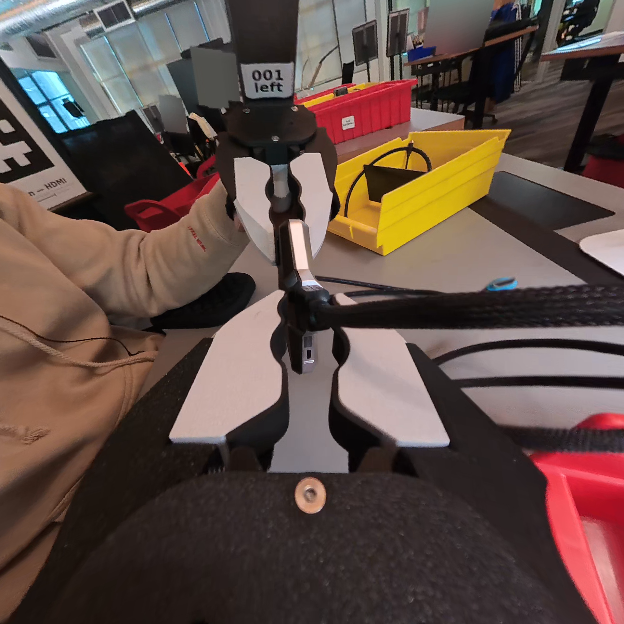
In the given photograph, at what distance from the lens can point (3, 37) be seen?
3.97 meters

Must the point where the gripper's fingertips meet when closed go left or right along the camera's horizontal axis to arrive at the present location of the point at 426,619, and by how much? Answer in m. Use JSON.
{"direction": "right", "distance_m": 0.017}

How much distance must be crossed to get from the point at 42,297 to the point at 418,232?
53.2 cm

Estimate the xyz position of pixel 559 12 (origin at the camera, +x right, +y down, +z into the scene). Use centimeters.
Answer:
(342.5, -414.5, 362.7)

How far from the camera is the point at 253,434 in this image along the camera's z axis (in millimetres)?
67

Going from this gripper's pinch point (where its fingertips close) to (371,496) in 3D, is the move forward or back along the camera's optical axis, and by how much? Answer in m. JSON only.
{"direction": "back", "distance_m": 0.095}

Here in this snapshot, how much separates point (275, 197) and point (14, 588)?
15.39 inches

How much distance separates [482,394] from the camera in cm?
23.7

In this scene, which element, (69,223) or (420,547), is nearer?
(420,547)

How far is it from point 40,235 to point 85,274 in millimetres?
68

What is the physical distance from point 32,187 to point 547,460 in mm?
947

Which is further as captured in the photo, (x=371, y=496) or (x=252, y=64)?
(x=252, y=64)

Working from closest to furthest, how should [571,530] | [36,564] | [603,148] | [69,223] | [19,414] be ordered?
1. [571,530]
2. [36,564]
3. [19,414]
4. [69,223]
5. [603,148]

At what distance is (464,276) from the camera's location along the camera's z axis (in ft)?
1.16

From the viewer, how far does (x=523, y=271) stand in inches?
13.16

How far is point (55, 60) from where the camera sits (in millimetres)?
4529

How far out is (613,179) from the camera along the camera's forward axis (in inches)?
56.91

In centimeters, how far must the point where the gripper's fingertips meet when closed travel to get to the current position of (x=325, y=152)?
13.6

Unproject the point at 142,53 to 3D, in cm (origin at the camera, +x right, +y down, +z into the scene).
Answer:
(-316.2, -483.9, 489.3)

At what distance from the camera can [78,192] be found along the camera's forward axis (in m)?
0.65

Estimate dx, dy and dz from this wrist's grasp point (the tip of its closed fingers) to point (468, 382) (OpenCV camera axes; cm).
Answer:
(14.6, 7.3, 9.9)

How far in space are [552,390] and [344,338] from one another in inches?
9.44

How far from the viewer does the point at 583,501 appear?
0.507ft

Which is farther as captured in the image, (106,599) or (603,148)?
(603,148)

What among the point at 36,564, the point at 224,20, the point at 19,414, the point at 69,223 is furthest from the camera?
the point at 224,20

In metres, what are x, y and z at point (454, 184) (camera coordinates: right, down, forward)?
(0.233, -0.207, 0.426)

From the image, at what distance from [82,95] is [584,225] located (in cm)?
750.1
